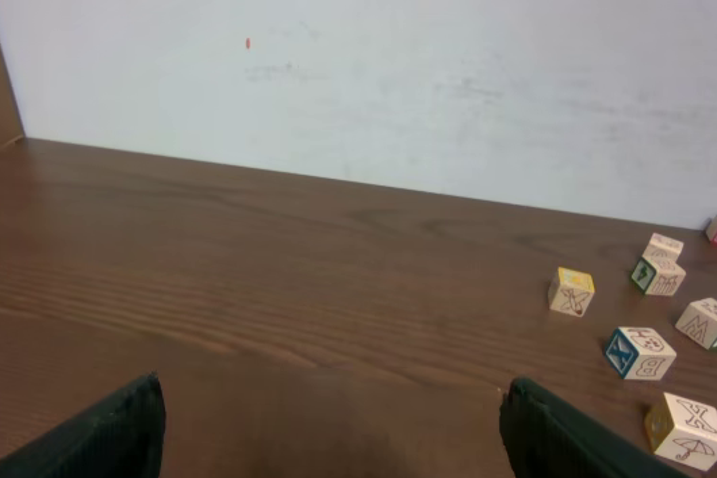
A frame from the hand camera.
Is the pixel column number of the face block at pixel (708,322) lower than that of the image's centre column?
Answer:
No
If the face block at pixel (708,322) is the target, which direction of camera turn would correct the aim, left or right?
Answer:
Right
